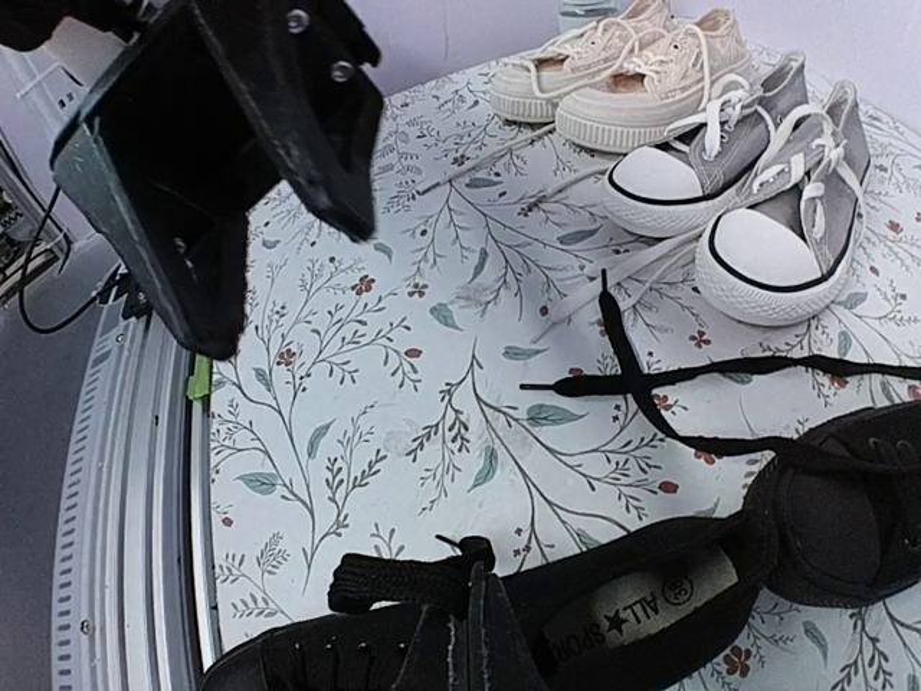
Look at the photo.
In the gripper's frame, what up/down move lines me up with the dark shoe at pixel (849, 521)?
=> Down: 0.034 m.
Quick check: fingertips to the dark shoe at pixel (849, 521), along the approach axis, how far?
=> About 0.033 m.
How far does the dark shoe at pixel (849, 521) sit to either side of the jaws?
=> Right: 0.147 m.
